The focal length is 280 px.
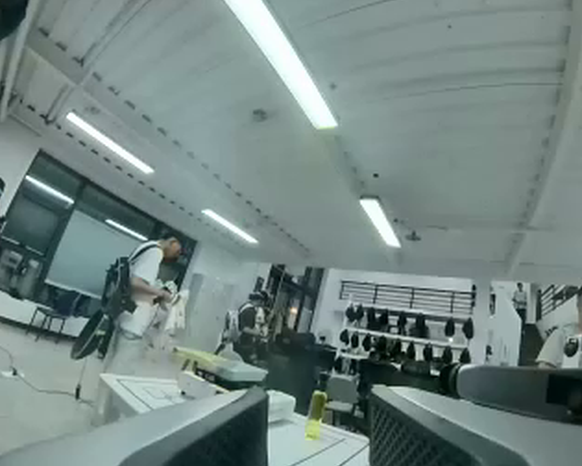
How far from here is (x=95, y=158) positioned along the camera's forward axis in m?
4.18

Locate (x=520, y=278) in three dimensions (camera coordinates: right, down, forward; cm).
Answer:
(358.4, 67.7, 350.3)

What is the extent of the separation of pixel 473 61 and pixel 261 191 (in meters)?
3.17

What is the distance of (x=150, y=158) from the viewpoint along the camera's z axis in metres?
3.79

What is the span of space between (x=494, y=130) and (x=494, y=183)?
779mm

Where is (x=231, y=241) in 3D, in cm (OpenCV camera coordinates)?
(-122.5, 16.7, 574.0)

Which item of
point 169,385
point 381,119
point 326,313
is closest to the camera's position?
point 169,385

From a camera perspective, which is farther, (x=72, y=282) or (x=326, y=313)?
(x=326, y=313)

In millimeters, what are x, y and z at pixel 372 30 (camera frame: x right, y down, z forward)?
(496, -1326, 1554)

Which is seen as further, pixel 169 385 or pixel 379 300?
pixel 379 300

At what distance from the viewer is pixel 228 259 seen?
19.534ft

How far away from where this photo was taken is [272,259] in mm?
5842

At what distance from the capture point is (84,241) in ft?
13.77

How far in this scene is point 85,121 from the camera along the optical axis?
2.69m

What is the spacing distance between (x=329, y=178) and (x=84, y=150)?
3982 millimetres

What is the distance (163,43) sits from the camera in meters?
2.05

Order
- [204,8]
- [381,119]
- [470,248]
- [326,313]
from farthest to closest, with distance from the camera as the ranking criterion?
[326,313]
[470,248]
[381,119]
[204,8]

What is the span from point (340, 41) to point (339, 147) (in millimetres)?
1138

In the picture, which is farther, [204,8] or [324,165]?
[324,165]

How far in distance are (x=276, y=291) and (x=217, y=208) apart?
6.946ft

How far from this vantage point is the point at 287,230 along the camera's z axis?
5314 millimetres

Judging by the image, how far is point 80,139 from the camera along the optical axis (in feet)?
12.51

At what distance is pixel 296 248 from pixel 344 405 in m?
3.38
